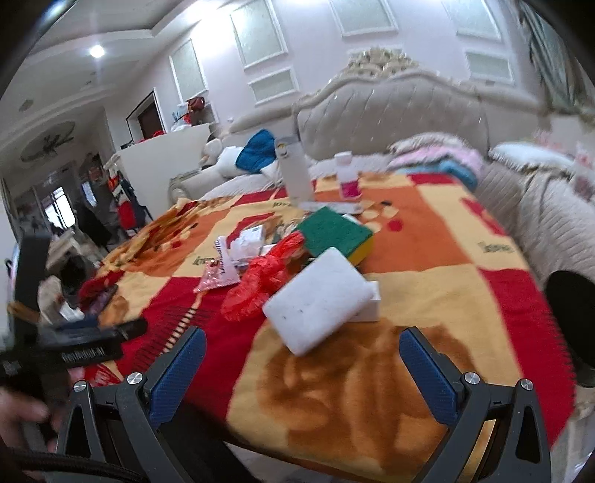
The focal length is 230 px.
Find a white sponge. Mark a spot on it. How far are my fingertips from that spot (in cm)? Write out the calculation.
Where the fingertips would meet: at (300, 327), depth ≈ 12.9 cm
White sponge: at (320, 301), depth ≈ 19.1 cm
Ahead = object depth - fingertip depth = 19.1 - 12.9 = 6.2 cm
Right of the fingertips ≈ 1.7 cm
Down from the fingertips ≈ -0.5 cm
Distance = √(ahead² + right² + down²) = √(6.2² + 1.7² + (-0.5)²) = 6.4 cm
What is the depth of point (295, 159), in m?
0.482
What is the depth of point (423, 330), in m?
0.185
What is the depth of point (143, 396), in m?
0.056
